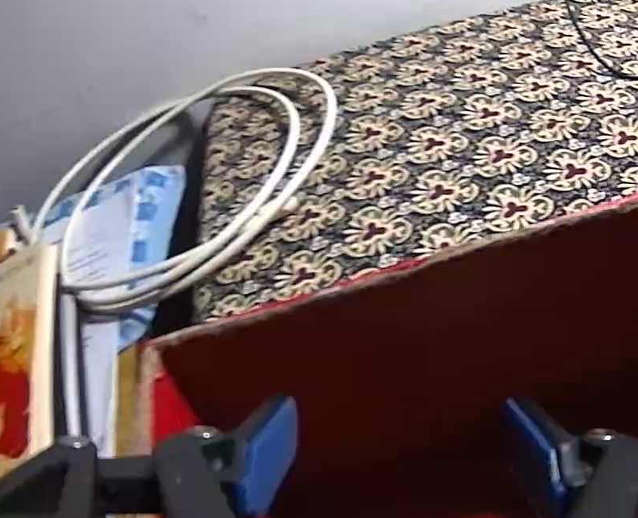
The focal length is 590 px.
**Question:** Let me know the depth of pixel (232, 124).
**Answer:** approx. 48.2 centimeters

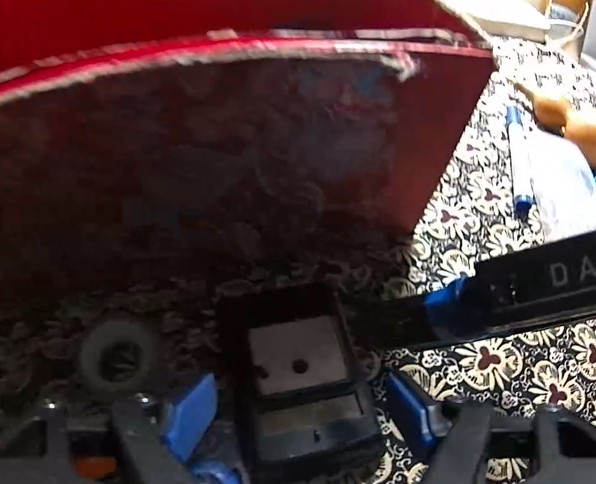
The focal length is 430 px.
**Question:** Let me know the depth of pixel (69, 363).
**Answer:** approx. 17.7 centimeters

